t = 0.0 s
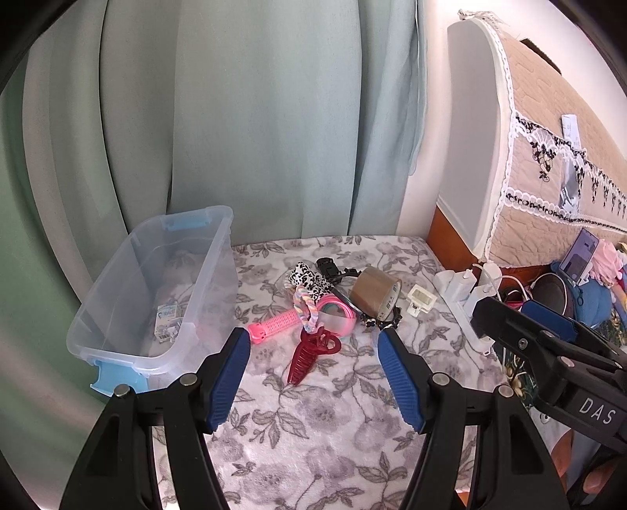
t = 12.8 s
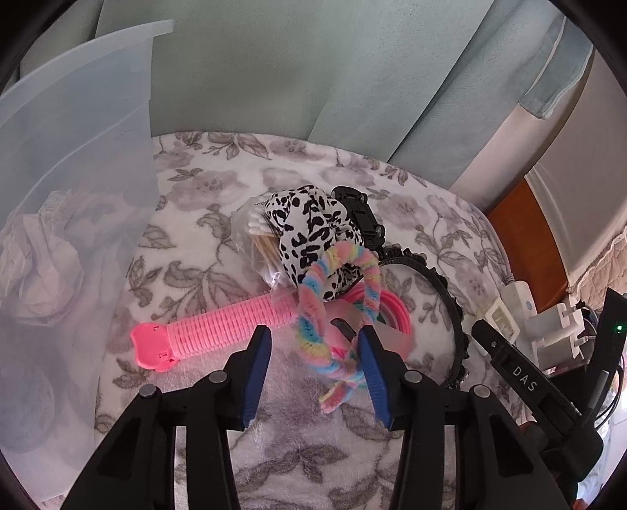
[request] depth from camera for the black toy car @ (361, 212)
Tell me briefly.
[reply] Roughly 20.3 centimeters from the viewpoint.
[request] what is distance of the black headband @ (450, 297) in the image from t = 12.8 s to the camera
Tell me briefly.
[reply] Roughly 19.7 centimeters.
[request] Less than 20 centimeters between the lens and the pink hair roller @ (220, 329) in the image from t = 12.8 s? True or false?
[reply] true
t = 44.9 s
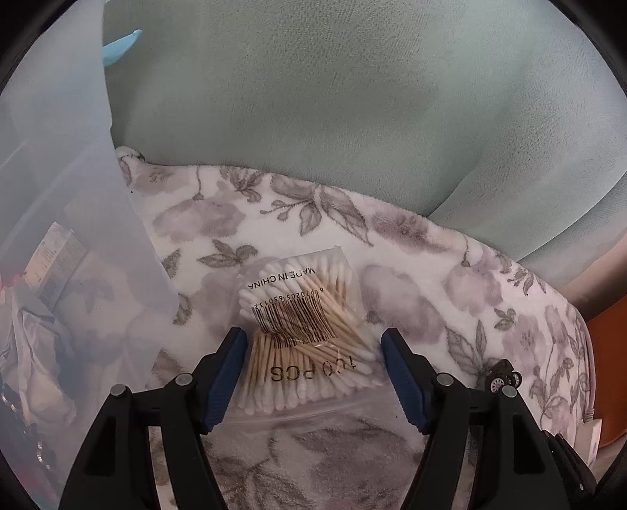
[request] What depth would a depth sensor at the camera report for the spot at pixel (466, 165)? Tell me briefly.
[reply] Close to 9.9 centimeters.
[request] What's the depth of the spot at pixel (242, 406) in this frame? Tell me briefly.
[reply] It's 9.3 centimeters away.
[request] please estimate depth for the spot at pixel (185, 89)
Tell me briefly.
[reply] 9.5 centimeters from the camera.
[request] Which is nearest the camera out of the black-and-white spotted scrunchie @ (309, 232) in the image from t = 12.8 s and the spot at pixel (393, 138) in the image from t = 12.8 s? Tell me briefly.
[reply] The black-and-white spotted scrunchie @ (309, 232) in the image from t = 12.8 s, it seems.
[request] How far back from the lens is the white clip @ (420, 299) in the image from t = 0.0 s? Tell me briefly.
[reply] 39.1 centimeters.
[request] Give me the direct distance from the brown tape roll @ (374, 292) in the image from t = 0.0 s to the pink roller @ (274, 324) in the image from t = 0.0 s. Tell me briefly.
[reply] Around 16.2 centimeters, point to point.
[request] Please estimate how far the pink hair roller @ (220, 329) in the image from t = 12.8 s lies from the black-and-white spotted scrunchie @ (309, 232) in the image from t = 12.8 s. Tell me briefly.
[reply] They're about 7.5 centimeters apart.
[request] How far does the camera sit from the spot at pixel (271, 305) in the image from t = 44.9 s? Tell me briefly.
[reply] Close to 11.1 centimeters.
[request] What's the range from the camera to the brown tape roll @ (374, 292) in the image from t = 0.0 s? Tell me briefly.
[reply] Around 34.5 centimeters.
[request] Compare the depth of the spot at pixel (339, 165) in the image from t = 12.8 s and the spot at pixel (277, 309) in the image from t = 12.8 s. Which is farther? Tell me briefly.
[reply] The spot at pixel (339, 165) in the image from t = 12.8 s, I'd say.
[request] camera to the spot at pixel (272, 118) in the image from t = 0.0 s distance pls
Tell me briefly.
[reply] Roughly 34.7 centimeters from the viewpoint.
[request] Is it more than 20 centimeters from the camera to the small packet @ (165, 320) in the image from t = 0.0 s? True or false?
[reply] true
